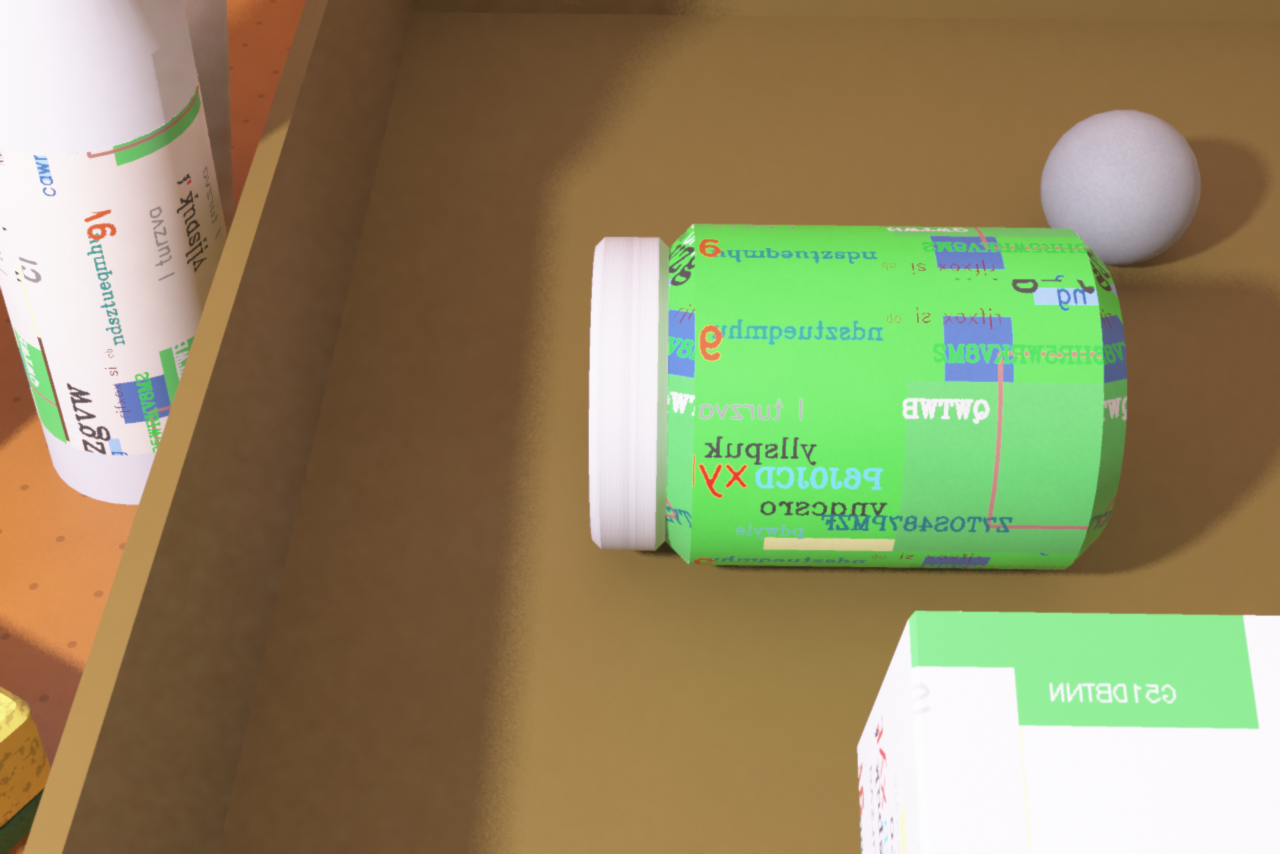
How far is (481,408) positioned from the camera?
16.41 inches

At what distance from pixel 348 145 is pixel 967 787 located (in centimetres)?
29.5

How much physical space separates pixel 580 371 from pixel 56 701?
0.145m

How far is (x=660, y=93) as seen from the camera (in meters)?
0.527

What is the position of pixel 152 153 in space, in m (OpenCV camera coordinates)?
(-0.096, -0.054, 0.344)

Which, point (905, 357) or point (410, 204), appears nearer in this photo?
point (905, 357)

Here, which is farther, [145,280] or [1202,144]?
[1202,144]

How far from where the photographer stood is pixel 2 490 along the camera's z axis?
399 mm

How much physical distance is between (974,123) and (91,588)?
285 mm

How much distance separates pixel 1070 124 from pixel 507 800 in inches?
11.26

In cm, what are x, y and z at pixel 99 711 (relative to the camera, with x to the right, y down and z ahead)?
(-7.9, 4.1, 25.5)

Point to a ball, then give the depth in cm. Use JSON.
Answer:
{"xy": [1122, 185], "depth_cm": 43.4}

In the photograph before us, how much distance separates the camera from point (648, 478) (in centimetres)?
33.8

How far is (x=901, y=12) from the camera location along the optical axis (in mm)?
562

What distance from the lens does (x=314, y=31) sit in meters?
0.407

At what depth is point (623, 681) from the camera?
0.353m

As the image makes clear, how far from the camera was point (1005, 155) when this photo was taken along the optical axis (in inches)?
19.75

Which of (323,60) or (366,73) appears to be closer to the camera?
(323,60)
